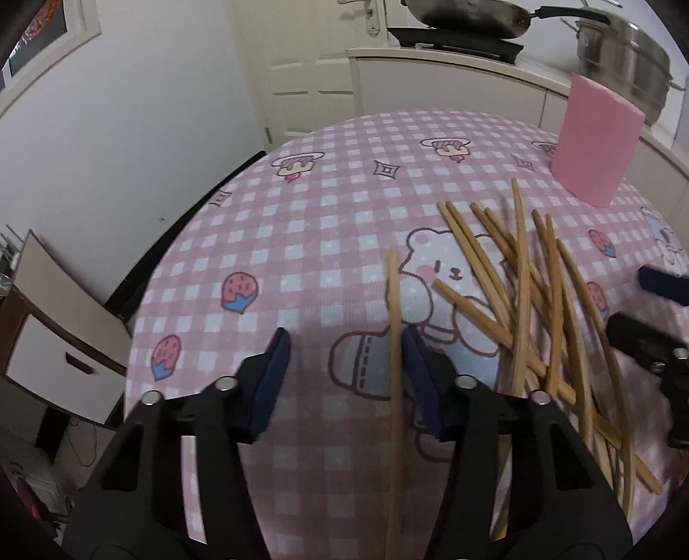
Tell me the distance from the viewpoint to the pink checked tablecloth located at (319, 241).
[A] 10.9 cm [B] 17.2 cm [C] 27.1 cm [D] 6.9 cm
B
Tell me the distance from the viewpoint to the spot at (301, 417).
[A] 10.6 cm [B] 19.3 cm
A
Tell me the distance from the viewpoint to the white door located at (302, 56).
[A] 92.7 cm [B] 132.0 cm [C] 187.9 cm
A
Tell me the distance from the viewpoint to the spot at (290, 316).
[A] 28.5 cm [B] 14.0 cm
B
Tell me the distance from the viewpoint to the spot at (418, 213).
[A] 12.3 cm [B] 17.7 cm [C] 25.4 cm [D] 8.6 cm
B
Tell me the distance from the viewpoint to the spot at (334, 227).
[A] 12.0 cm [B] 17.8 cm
B
